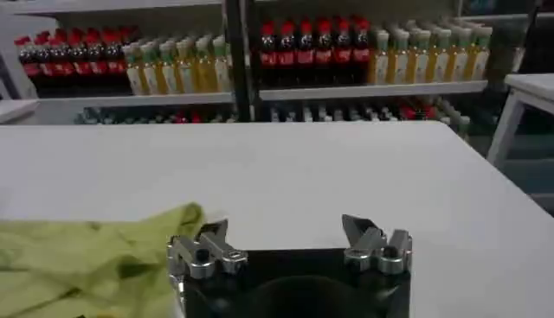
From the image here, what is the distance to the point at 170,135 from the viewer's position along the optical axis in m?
0.647

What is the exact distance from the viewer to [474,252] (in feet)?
1.048

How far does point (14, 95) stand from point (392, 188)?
2.363m

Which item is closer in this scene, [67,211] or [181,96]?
[67,211]

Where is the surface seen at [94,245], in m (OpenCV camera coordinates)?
(-0.226, 0.099, 0.345)

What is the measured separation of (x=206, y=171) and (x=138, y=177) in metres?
0.115

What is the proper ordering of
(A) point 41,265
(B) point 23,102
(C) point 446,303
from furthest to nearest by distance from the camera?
(B) point 23,102
(A) point 41,265
(C) point 446,303

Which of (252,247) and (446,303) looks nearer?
(446,303)

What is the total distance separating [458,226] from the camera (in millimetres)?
356

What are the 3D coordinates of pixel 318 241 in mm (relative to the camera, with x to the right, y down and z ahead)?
(46, 93, 345)

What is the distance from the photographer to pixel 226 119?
1333 millimetres

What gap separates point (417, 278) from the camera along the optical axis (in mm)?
294

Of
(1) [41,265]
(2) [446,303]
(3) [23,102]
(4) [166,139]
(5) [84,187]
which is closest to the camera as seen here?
(2) [446,303]

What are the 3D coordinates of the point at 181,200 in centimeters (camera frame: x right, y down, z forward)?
(-14.9, 5.3, 43.0)

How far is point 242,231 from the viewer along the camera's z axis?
1.204 ft

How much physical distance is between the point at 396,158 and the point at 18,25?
212.0cm

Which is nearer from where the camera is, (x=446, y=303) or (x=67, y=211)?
(x=446, y=303)

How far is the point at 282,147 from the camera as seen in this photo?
56.7 centimetres

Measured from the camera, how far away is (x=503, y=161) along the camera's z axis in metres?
1.046

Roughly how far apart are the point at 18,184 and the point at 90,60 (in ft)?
2.783

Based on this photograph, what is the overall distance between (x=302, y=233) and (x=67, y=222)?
0.322 meters

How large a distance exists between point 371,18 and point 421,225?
1.227m

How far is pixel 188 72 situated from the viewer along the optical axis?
1.143 m
